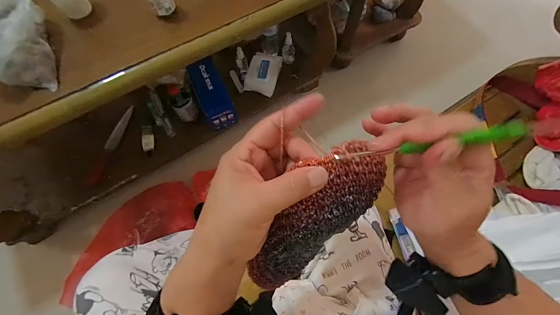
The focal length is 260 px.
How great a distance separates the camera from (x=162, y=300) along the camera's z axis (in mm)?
194

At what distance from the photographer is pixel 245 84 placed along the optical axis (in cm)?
89.1

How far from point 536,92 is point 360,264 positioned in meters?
0.633

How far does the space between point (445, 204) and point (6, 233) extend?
107.9cm

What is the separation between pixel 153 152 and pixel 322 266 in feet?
2.166

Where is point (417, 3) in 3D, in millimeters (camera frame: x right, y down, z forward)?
(490, -550, 918)

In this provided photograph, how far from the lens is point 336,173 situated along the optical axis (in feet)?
0.623

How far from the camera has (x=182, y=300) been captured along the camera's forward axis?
19.1 cm

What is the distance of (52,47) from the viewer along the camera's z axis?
0.490 metres

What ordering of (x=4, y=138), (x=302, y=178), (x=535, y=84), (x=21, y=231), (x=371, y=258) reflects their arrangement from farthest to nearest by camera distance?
(x=21, y=231), (x=535, y=84), (x=4, y=138), (x=371, y=258), (x=302, y=178)

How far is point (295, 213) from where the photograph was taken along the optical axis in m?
0.192

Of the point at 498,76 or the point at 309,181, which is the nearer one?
the point at 309,181

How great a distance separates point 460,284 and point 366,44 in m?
1.008

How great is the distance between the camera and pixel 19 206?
30.45 inches

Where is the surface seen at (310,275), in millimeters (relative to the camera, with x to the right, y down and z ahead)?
(54, 211, 462)

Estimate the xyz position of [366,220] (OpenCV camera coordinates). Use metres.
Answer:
(0.143, 0.105, 0.425)

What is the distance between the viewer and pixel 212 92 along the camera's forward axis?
790 millimetres

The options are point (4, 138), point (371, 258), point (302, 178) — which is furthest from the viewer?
point (4, 138)

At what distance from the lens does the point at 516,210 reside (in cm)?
55.3

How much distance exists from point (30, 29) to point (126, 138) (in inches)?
16.89

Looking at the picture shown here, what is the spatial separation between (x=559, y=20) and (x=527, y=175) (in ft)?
1.112

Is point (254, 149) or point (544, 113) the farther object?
point (544, 113)

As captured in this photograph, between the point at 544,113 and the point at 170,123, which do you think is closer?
the point at 544,113
